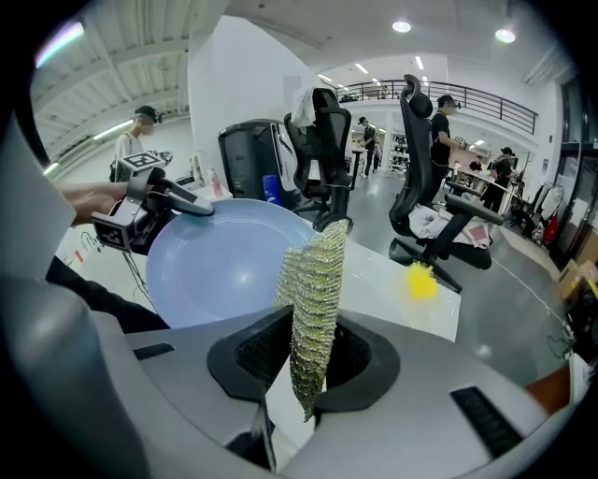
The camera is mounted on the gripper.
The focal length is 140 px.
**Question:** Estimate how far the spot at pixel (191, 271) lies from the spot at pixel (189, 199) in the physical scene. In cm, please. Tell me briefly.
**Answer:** About 11.0 centimetres, straight-line.

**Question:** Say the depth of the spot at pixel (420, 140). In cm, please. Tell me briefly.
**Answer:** Looks like 44.0 centimetres.

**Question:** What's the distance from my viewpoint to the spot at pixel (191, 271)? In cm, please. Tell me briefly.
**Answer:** 16.9 centimetres or so.

